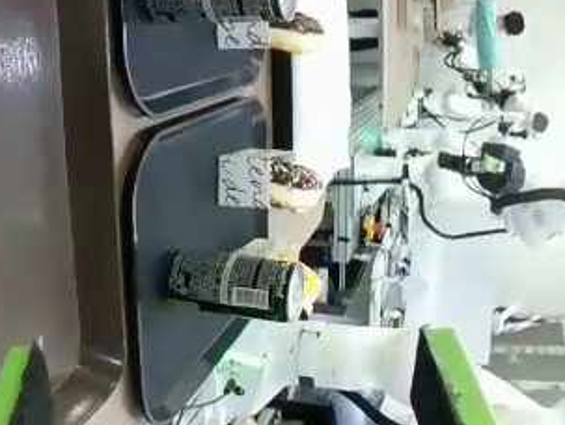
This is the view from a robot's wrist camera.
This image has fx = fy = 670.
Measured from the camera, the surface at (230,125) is 70.0cm away.
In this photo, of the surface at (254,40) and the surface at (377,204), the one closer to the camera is the surface at (254,40).
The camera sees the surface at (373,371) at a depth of 114.0cm.
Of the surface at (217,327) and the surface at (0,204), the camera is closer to the surface at (0,204).
